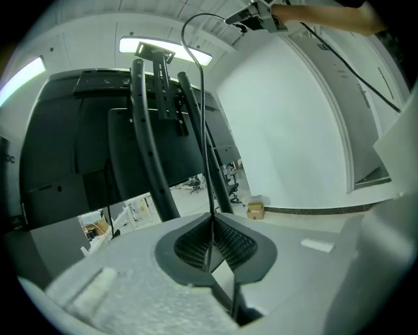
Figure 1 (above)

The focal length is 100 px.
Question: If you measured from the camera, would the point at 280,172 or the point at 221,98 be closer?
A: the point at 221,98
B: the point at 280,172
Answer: B: the point at 280,172

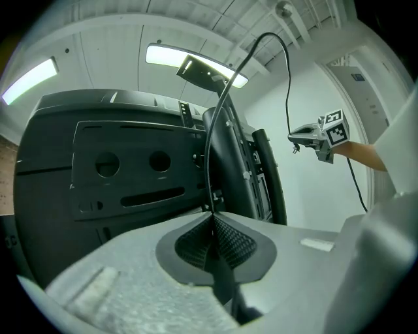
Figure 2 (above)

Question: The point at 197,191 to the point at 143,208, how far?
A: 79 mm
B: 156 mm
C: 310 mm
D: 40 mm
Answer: A: 79 mm

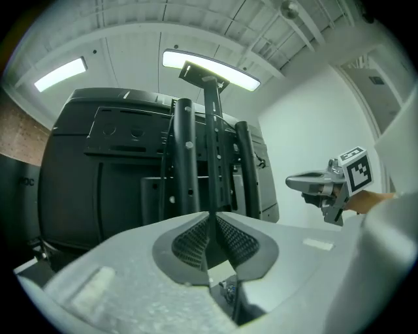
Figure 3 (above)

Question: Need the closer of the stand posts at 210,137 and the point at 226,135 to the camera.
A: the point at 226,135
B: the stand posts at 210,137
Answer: B: the stand posts at 210,137

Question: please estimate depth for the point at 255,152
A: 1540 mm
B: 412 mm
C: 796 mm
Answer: B: 412 mm

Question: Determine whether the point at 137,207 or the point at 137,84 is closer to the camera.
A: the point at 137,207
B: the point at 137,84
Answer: A: the point at 137,207

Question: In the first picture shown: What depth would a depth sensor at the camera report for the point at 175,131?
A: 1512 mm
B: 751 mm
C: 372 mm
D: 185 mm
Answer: C: 372 mm

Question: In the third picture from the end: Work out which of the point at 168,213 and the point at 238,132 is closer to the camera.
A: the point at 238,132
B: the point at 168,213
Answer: B: the point at 168,213

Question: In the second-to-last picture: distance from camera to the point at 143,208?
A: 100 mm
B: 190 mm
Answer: A: 100 mm

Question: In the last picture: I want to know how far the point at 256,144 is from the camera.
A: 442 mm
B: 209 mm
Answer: A: 442 mm

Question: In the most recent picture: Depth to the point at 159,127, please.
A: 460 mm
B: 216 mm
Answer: B: 216 mm

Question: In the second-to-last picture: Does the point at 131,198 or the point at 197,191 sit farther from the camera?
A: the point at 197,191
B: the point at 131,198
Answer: A: the point at 197,191

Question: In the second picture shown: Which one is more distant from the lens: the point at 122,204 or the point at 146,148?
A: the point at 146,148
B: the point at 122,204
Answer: A: the point at 146,148

